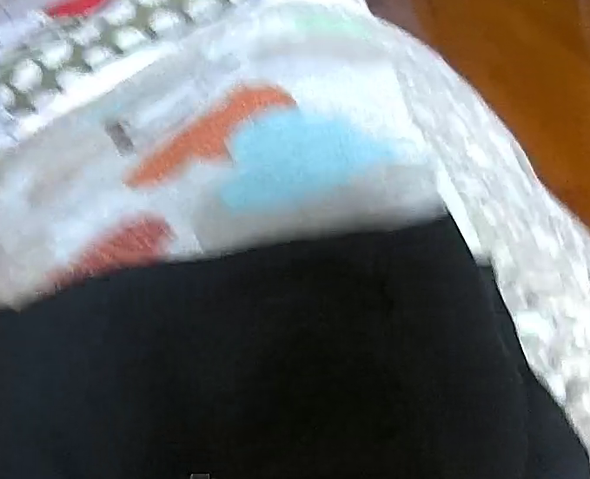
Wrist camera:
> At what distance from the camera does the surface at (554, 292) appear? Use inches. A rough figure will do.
~8 in
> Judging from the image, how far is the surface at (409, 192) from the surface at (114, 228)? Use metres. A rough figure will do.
~0.17 m
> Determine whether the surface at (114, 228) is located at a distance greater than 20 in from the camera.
no
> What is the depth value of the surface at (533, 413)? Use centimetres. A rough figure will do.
~13 cm
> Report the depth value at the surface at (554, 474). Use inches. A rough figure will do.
~5 in
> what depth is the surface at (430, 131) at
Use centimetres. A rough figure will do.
~31 cm
